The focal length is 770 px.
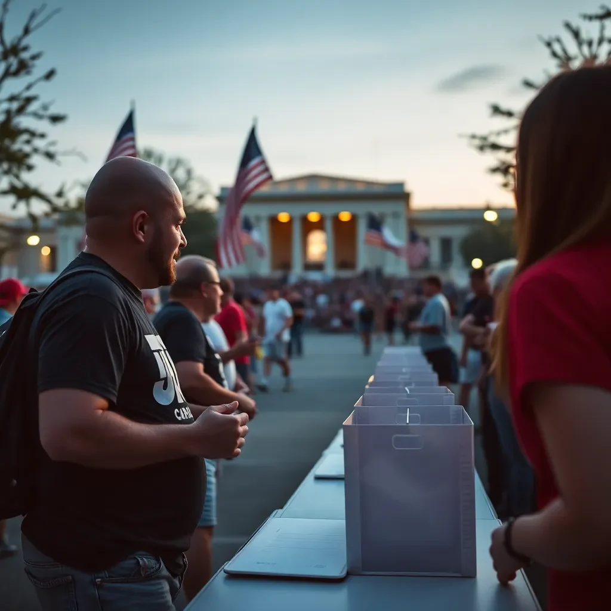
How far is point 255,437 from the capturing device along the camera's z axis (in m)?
10.1

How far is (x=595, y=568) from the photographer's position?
50.8 inches

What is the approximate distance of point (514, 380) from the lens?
4.24 feet

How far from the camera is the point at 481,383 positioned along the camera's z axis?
7.98m

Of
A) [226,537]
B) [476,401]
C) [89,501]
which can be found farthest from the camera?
[476,401]

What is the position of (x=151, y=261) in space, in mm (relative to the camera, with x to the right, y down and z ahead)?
(-433, -123, 2156)

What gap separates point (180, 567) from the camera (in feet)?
7.04

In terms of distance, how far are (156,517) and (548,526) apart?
43.3 inches

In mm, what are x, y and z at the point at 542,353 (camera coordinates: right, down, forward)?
(377, 76, 1222)

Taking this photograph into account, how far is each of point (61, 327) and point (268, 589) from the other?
2.79ft

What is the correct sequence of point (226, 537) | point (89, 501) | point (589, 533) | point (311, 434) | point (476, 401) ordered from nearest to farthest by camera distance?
point (589, 533) → point (89, 501) → point (226, 537) → point (311, 434) → point (476, 401)

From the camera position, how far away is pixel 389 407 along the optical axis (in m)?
2.24

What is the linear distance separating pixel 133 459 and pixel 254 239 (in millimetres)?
31220

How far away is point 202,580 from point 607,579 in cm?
296

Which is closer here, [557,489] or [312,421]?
[557,489]

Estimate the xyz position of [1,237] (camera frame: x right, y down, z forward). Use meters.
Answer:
(-7.60, -1.69, 19.22)

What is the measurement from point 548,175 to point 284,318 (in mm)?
14384

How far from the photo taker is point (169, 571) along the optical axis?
6.87ft

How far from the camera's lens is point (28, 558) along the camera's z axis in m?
2.02

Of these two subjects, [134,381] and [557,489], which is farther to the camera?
[134,381]

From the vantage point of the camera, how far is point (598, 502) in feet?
3.93

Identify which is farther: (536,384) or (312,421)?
(312,421)

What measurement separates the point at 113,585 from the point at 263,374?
16.7 metres
